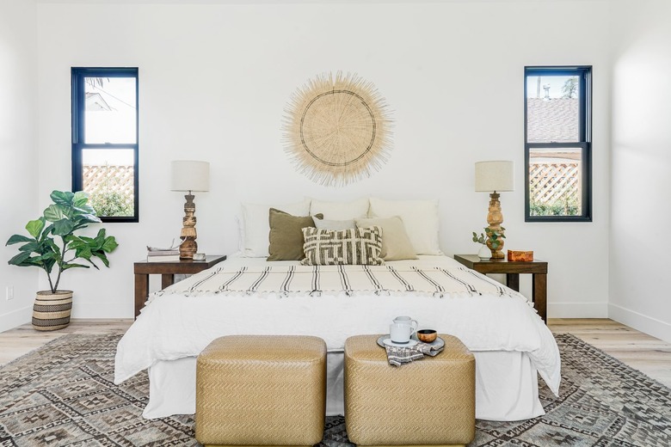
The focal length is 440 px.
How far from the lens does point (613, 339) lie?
3445 millimetres

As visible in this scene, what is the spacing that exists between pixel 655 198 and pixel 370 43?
2766 mm

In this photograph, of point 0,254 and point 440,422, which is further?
point 0,254

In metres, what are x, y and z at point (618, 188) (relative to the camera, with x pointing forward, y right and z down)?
(4.04, 2.58, -0.32)

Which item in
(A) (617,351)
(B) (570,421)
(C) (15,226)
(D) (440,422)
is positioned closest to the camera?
(D) (440,422)

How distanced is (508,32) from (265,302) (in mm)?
3587

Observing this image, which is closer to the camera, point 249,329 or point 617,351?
point 249,329

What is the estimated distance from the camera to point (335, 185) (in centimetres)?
418

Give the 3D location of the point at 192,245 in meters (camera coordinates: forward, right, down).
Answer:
(3.77, -1.22, 0.19)

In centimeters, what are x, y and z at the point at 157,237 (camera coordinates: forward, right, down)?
(421, -168, 13)

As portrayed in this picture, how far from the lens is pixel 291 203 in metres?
4.13

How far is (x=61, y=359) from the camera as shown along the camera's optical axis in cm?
298

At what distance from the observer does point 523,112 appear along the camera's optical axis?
165 inches

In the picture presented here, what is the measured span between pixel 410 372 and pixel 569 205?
3281 millimetres

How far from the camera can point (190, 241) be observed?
377 centimetres

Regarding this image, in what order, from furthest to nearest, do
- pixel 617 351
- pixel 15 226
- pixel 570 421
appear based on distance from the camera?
1. pixel 15 226
2. pixel 617 351
3. pixel 570 421

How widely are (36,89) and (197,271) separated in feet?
8.07

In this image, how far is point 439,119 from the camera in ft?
13.8

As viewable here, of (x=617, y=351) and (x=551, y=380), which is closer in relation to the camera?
(x=551, y=380)

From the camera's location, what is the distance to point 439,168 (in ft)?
13.7

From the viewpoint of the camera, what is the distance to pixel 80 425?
2.05 metres

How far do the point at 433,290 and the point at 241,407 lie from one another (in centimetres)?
102

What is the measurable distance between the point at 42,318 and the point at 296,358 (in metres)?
3.04
